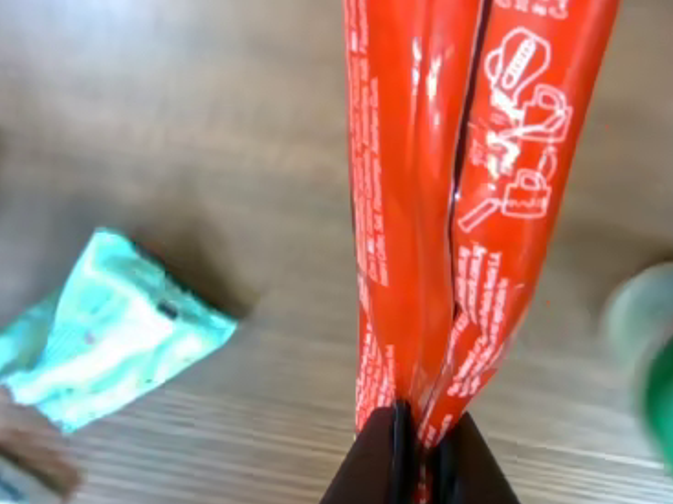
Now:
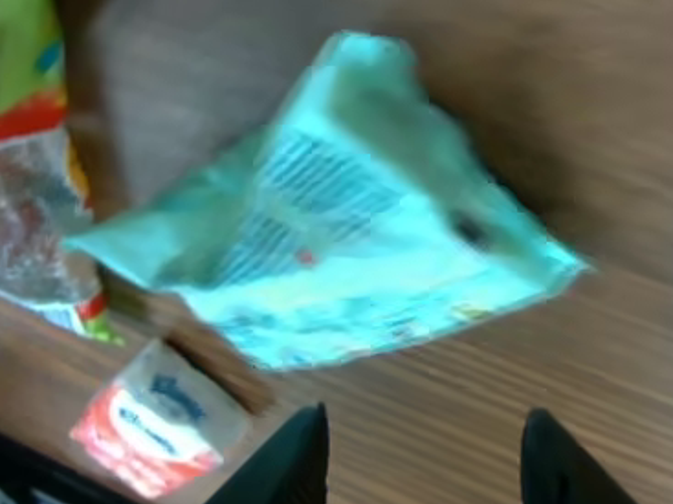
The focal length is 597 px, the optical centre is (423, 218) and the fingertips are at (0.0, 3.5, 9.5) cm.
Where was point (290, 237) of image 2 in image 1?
[80, 329]
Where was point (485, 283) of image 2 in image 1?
[186, 339]
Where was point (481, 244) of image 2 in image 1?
[179, 318]
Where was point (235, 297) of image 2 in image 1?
[49, 376]
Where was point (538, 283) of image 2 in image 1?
[213, 337]
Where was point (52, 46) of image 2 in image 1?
out of view
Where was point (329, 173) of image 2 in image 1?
[96, 293]
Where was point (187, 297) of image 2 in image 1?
[16, 389]
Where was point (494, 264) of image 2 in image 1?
[186, 328]
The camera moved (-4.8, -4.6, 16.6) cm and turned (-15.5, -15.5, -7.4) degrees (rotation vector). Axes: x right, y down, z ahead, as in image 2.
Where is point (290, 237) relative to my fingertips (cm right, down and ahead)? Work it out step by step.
In image 1: (80, 329)
Lens distortion: small
With the camera's turn undone = (80, 329) rotated by (15.5, 15.5, 7.4) degrees = (271, 132)
Parallax in y = 132 − 237 = -105 px
Pixels from centre = 132 − 218 = -86 px
Depth = (focal length × move down − pixels from centre × move ahead) ÷ parallax = (597 × (-4.6) − (-86) × 16.6) ÷ (-105) = (-2746.2 − (-1427.6)) ÷ (-105) = -1318.6 ÷ (-105) = 12.6 cm
Right of the camera = (x − centre x) × depth ÷ focal length = (290 − 423) × 12.6 ÷ 597 = -2.8 cm
Down from the camera = (y − centre y) × depth ÷ focal length = (237 − 218) × 12.6 ÷ 597 = 0.4 cm
From the fingertips = (right, down, depth) − fingertips = (-2.8, 0.4, 12.6) − (0.0, 3.5, 9.5) = (-2.8, -3.1, 3.1) cm
Would closing now pinch that exact spot? no
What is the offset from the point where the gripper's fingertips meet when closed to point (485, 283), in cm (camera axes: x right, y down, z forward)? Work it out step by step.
In image 1: (186, 339)
Lens distortion: small
With the camera's turn undone = (186, 339) rotated by (15.5, 15.5, 7.4) degrees = (358, 154)
Parallax in y = 154 − 283 = -129 px
Pixels from centre = 154 − 218 = -64 px
Depth = (focal length × move down − pixels from centre × move ahead) ÷ parallax = (597 × (-4.6) − (-64) × 16.6) ÷ (-129) = (-2746.2 − (-1062.4)) ÷ (-129) = -1683.8 ÷ (-129) = 13.1 cm
Right of the camera = (x − centre x) × depth ÷ focal length = (485 − 423) × 13.1 ÷ 597 = 1.4 cm
Down from the camera = (y − centre y) × depth ÷ focal length = (283 − 218) × 13.1 ÷ 597 = 1.4 cm
From the fingertips = (right, down, depth) − fingertips = (1.4, 1.4, 13.1) − (0.0, 3.5, 9.5) = (1.4, -2.1, 3.6) cm
Would closing now pinch that exact spot? no
